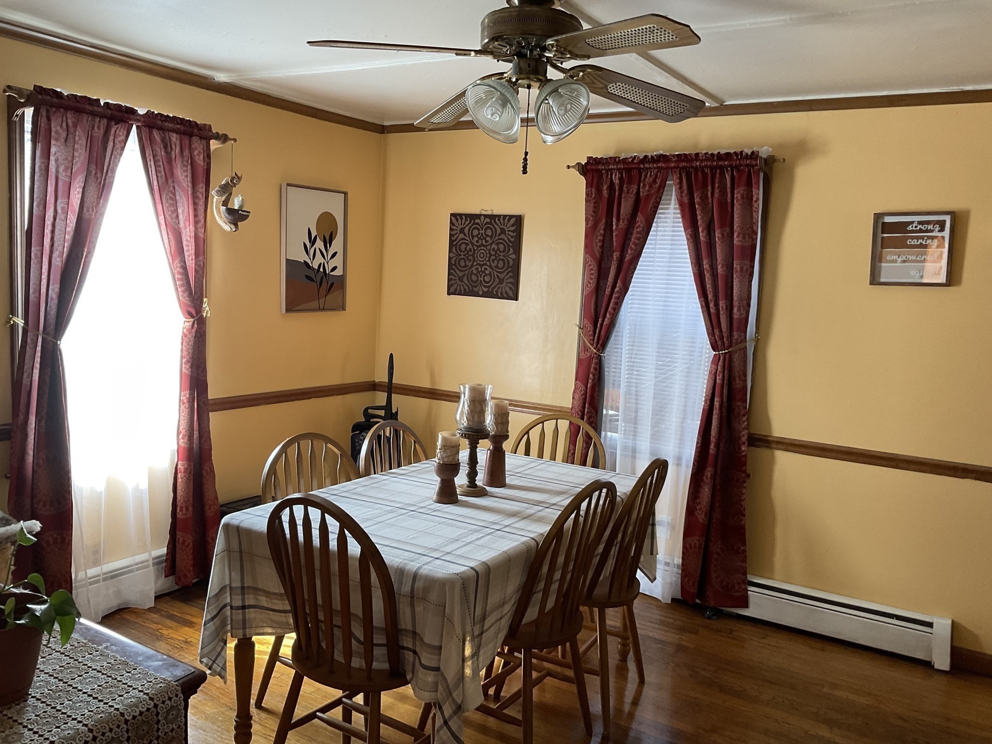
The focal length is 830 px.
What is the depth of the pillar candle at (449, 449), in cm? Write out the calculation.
Edge pixels: (447, 431), (447, 464)
Physical size ≈ 11.7 cm
Size in the image = 464 - 431 = 33 px
Distance = focal length * physical size / size in the image = 830 * 11.7 / 33 = 294.3 cm
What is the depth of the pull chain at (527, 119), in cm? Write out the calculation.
Edge pixels: (528, 84), (524, 174)
Physical size ≈ 26.6 cm
Size in the image = sqrt((528 - 524)^2 + (174 - 84)^2) = 90 px
Distance = focal length * physical size / size in the image = 830 * 26.6 / 90 = 245.3 cm
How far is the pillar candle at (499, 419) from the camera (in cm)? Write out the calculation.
Edge pixels: (499, 399), (498, 435)
Physical size ≈ 14.0 cm
Size in the image = sqrt((499 - 498)^2 + (435 - 399)^2) = 36 px
Distance = focal length * physical size / size in the image = 830 * 14.0 / 36 = 322.8 cm
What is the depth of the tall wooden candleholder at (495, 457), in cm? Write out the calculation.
Edge pixels: (497, 434), (494, 487)
Physical size ≈ 21.0 cm
Size in the image = sqrt((497 - 494)^2 + (487 - 434)^2) = 53 px
Distance = focal length * physical size / size in the image = 830 * 21.0 / 53 = 328.9 cm
